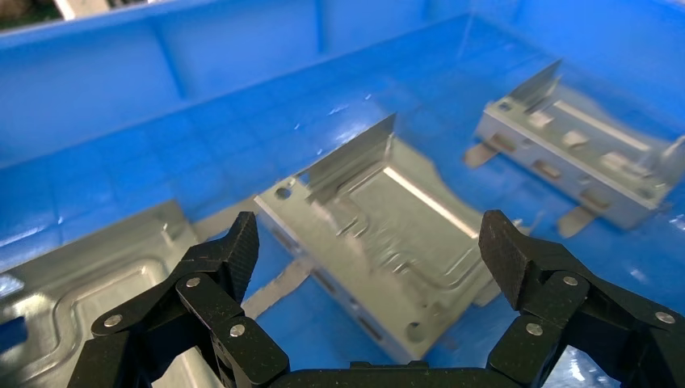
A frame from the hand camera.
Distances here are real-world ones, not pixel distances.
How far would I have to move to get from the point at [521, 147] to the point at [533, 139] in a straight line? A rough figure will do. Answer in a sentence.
Measured in 3D, the distance from the point at [521, 147] to the point at [533, 139] is 1 centimetre.
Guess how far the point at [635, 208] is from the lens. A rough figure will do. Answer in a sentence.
From the lens, the point at [635, 208] is about 21 centimetres away.
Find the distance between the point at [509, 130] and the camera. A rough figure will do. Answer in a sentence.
The point at [509, 130] lies at roughly 24 centimetres from the camera.
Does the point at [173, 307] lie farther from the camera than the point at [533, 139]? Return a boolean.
False
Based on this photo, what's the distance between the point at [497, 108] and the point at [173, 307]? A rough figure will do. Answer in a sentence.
distance from the point at [497, 108] to the point at [173, 307] is roughly 24 centimetres
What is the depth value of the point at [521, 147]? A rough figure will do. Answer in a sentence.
The distance from the camera to the point at [521, 147] is 24 centimetres.
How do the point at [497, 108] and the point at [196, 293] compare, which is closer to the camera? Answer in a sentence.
Of the point at [196, 293] and the point at [497, 108], the one nearer the lens is the point at [196, 293].
